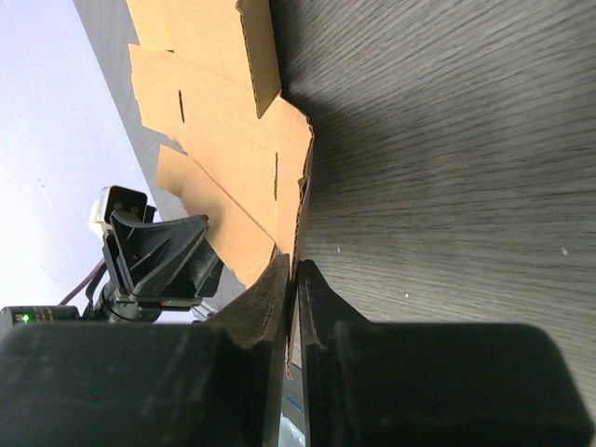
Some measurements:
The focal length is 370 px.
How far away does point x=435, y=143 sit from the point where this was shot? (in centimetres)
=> The camera is 12.6 centimeters from point x=435, y=143.
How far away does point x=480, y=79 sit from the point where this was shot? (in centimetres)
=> The camera is 10.5 centimeters from point x=480, y=79.
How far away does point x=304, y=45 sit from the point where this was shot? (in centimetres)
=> The camera is 16.5 centimeters from point x=304, y=45.
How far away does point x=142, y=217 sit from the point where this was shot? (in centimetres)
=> The camera is 39.3 centimeters from point x=142, y=217.
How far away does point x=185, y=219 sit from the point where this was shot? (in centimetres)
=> The camera is 29.2 centimeters from point x=185, y=219.
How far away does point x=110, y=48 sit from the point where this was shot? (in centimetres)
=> The camera is 53.3 centimeters from point x=110, y=48.
